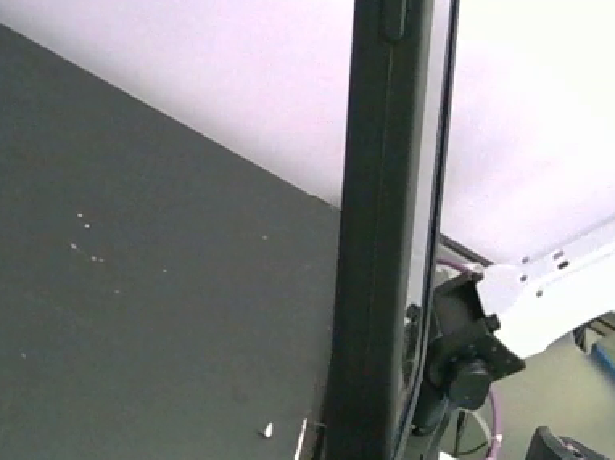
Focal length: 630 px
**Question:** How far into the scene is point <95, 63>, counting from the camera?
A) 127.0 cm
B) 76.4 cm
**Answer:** B)

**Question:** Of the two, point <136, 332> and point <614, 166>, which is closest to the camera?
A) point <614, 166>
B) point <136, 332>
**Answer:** B)

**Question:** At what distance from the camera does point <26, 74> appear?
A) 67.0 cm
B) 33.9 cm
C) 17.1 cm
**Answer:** A)

